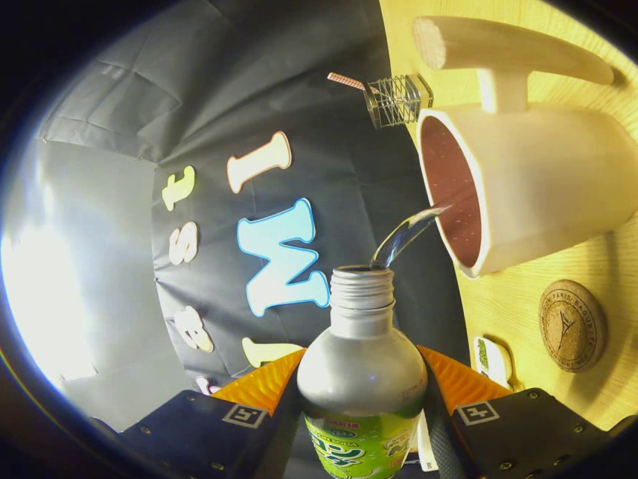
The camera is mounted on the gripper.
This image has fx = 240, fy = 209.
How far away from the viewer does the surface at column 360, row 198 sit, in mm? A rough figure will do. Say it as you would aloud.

Six hundred eighty-three millimetres.

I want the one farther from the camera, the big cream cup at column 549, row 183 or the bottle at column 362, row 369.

The bottle.

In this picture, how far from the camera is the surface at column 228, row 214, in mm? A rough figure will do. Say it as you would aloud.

Eight hundred ninety-six millimetres.

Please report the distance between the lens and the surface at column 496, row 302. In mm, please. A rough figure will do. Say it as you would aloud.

Two hundred sixty-four millimetres.

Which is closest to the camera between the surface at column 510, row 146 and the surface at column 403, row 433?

The surface at column 510, row 146.

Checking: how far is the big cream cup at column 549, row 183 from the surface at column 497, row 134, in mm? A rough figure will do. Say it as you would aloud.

Twenty-five millimetres.

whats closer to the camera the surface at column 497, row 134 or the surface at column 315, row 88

The surface at column 497, row 134.

